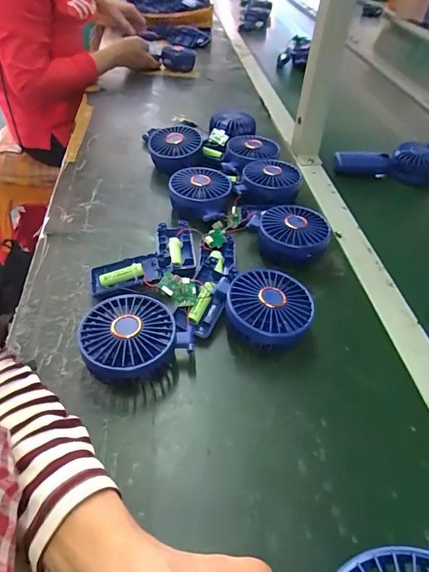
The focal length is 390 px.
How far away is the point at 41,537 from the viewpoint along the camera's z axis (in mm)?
218

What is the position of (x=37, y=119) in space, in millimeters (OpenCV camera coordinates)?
(-393, -369, 872)

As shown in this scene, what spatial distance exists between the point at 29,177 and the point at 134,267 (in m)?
0.708

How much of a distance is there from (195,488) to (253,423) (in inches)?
2.82

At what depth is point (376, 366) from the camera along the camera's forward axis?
39.7cm

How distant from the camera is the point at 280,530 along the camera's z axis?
297mm

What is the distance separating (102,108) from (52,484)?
75.6cm

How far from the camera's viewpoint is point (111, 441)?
0.335 meters

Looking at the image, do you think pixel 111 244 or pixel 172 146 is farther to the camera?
pixel 172 146

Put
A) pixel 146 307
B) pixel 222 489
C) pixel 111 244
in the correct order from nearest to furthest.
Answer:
pixel 222 489
pixel 146 307
pixel 111 244

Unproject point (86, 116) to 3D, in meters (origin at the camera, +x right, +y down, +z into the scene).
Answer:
(-0.258, -0.341, 0.793)

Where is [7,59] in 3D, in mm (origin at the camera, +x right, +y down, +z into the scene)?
(-401, -437, 761)

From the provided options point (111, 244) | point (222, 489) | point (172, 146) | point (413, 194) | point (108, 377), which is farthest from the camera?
point (413, 194)

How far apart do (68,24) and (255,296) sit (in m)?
0.726

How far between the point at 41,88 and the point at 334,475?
0.875m

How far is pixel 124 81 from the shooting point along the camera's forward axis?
913 mm

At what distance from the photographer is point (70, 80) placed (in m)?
0.810

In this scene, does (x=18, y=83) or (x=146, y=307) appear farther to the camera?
(x=18, y=83)

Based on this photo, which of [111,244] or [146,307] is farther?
[111,244]

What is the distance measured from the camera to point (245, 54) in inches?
44.49

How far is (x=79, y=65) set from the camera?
2.631 feet

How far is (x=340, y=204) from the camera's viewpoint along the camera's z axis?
0.595 meters

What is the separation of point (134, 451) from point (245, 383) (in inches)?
4.64
